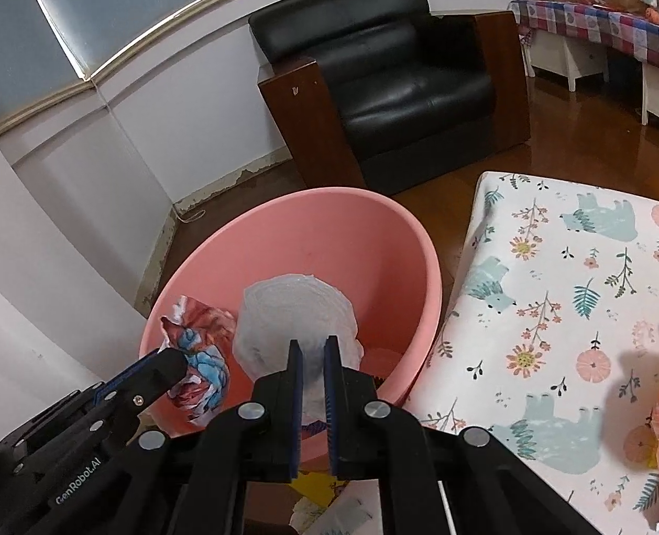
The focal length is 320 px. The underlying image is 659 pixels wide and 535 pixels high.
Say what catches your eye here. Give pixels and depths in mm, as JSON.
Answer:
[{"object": "wrinkled translucent white plastic bag", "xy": [297, 321], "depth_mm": 127}, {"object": "floral desk", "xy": [546, 287], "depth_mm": 170}]

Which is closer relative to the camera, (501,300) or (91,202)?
(501,300)

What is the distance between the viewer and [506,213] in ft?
0.70

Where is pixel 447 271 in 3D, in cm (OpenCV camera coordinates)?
(31.4, 1.2, 82.0)

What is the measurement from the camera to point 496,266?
19.0 cm

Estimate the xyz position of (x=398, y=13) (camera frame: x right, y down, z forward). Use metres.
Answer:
(0.321, -1.105, 1.064)

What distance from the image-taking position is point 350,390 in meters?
0.09

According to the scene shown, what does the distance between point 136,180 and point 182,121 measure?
0.39m

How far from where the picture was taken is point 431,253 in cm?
17.6

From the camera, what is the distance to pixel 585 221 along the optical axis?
180 mm

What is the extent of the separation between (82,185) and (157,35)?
2.587 ft

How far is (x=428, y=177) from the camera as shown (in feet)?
3.47

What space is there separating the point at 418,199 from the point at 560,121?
34.24 inches

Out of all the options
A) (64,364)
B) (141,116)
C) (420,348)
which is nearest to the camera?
(420,348)

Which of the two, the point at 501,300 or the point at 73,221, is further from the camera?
the point at 73,221

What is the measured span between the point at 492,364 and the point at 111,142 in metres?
1.73

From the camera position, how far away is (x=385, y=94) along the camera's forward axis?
916mm

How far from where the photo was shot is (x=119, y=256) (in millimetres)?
1131
